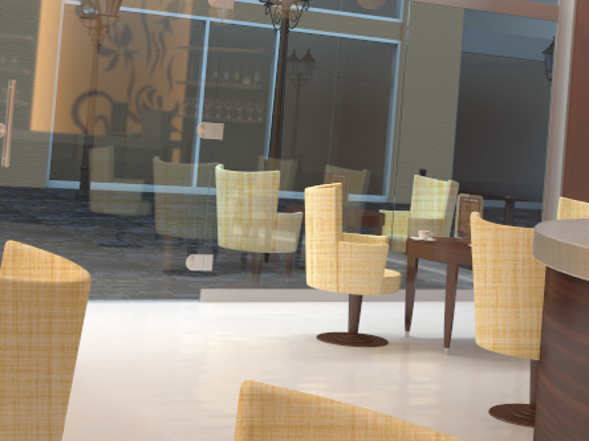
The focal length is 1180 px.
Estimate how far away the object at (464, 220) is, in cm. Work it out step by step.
Opposite edges: (470, 193), (467, 242)
Physical span ≈ 33.1 cm
Span in the image = √((470 − 467)² + (242 − 193)²) = 49 px
Distance = focal length × physical span / span in the image = 1180 × 33.1 / 49 = 797.1 cm
